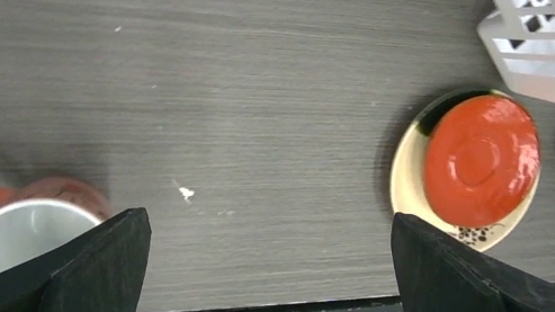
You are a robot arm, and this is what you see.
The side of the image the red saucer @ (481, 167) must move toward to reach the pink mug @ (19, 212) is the left.
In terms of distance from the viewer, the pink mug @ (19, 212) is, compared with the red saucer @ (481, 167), closer.
